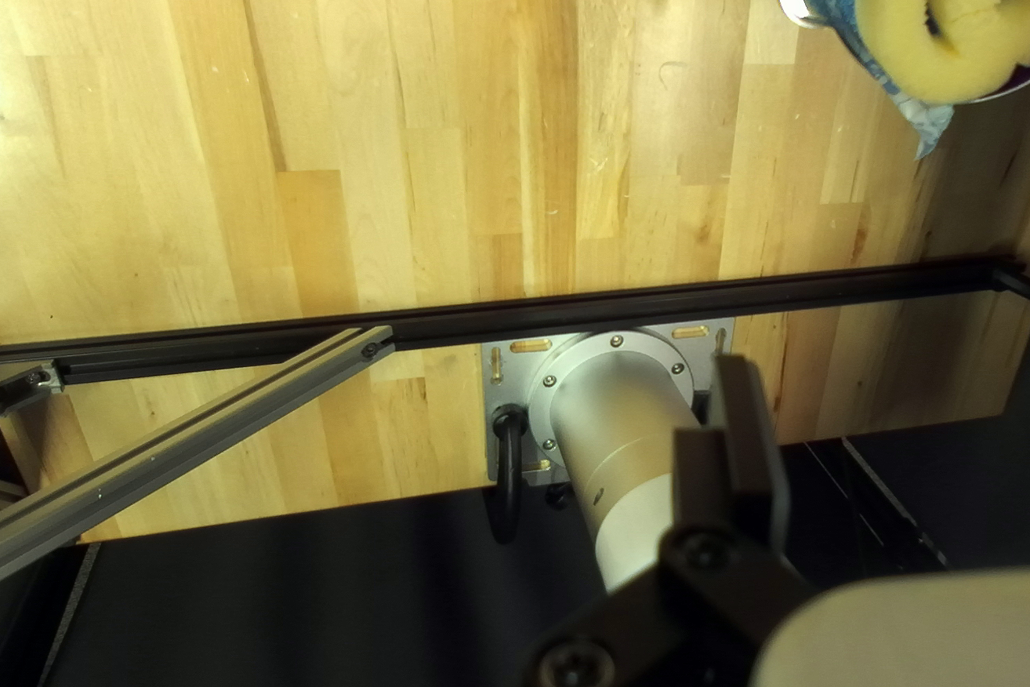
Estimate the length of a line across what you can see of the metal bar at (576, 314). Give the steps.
True size ≈ 65.1 cm
Endpoints: (56, 362), (1021, 274)
Size in the image = √((1021 − 56)² + (362 − 274)²) = 969 px
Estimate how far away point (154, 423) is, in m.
0.537
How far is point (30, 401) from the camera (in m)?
0.475
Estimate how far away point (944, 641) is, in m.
0.072
